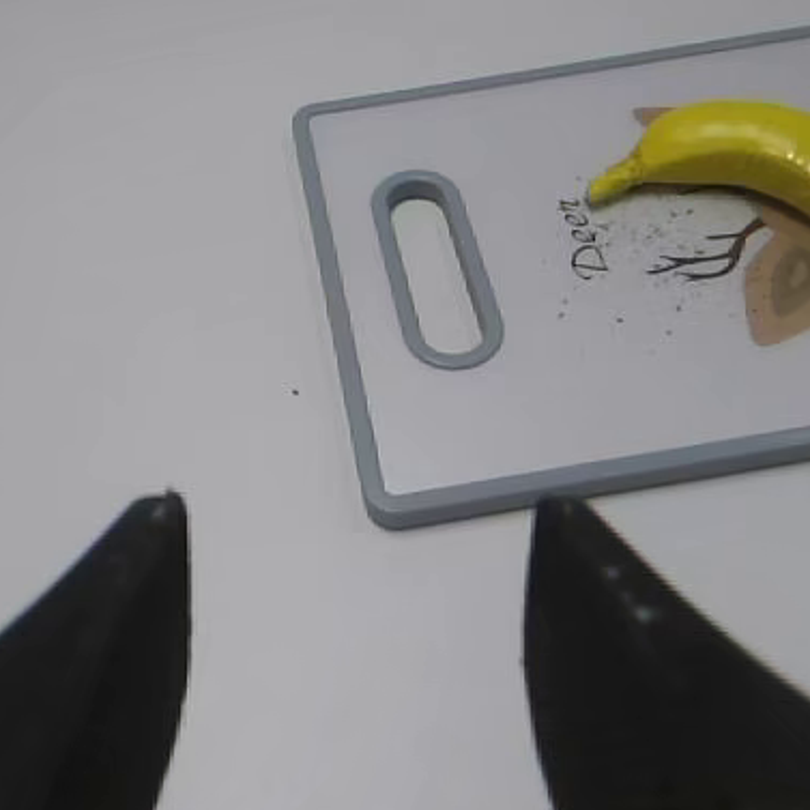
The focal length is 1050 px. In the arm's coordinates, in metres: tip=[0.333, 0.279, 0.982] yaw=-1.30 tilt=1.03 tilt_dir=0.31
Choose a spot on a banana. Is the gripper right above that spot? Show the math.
Banana: at (802, 160)
Going straight down, the gripper lands: below the image
Offset right in the image: about 0.175 m
Offset up in the image: about 0.267 m
Image right, in the arm's axes = (cos(yaw), sin(yaw)) = (cos(-1.30), sin(-1.30)) = (0.267, -0.964)
Image up, in the arm's axes = (-sin(yaw), cos(yaw)) = (0.964, 0.267)
Move = offset right * image right + offset up * image up = 0.175 * (0.267, -0.964) + 0.267 * (0.964, 0.267) = (0.304, -0.097) m
Target = tip + move = (0.333, 0.279) + (0.304, -0.097) = (0.637, 0.182) m
Length of the move = sqrt(0.304^2 + (-0.097)^2) = 0.319 m
Lined up (within 0.02 m)? 0.319 >= 0.02, so no
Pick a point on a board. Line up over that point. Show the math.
Board: at (669, 336)
Going straight down, the gripper lands: below the image
Offset right in the image: about 0.113 m
Offset up in the image: about 0.199 m
Image right, in the arm's axes = (cos(yaw), sin(yaw)) = (cos(-1.30), sin(-1.30)) = (0.267, -0.964)
Image up, in the arm's axes = (-sin(yaw), cos(yaw)) = (0.964, 0.267)
Move = offset right * image right + offset up * image up = 0.113 * (0.267, -0.964) + 0.199 * (0.964, 0.267) = (0.222, -0.056) m
Target = tip + move = (0.333, 0.279) + (0.222, -0.056) = (0.555, 0.223) m
Length of the move = sqrt(0.222^2 + (-0.056)^2) = 0.229 m
Lined up to begin with (within 0.02 m)? 0.229 >= 0.02, so no
